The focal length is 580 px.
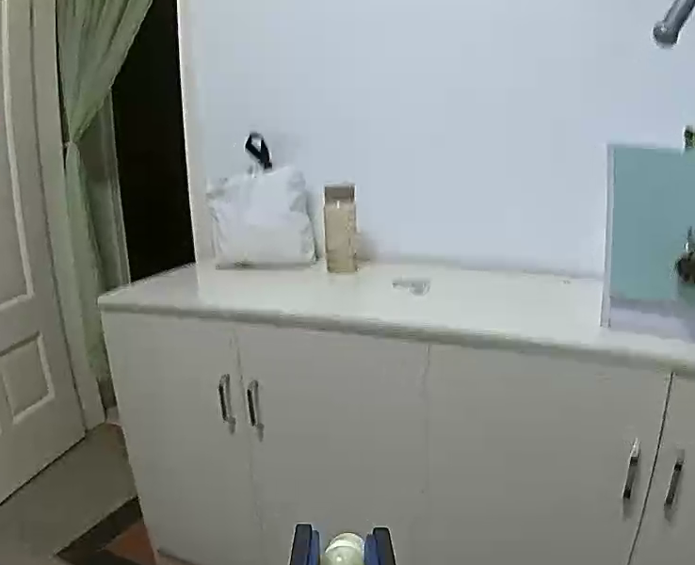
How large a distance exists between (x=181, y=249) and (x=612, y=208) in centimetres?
169.4

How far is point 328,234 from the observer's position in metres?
1.30

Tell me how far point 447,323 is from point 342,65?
733 millimetres

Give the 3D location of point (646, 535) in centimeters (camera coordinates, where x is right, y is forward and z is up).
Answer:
(47.2, 76.0, -37.0)

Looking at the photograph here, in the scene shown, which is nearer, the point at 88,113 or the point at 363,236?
the point at 363,236

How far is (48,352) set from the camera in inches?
78.40

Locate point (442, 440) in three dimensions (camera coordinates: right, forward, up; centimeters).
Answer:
(15.2, 89.8, -24.8)

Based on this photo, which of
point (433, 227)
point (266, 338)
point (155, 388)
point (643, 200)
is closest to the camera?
point (643, 200)

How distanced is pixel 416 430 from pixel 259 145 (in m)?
0.84

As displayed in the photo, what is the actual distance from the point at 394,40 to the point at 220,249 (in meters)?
0.66

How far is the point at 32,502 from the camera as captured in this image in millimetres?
1685

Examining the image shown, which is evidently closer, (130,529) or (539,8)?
(539,8)

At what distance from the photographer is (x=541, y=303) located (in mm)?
987

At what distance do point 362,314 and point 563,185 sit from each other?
0.53m

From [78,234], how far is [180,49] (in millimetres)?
957

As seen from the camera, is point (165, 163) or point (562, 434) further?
point (165, 163)

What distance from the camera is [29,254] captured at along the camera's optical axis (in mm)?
1916

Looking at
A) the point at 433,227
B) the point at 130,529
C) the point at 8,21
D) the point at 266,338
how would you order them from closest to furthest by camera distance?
1. the point at 266,338
2. the point at 433,227
3. the point at 130,529
4. the point at 8,21

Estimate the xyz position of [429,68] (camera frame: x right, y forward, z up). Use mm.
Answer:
(178, 1224, 479)

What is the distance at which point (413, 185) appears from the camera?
4.270ft

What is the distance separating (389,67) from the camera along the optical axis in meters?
1.27

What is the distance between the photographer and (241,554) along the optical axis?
118.4 cm

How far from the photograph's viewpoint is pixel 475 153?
1.22m
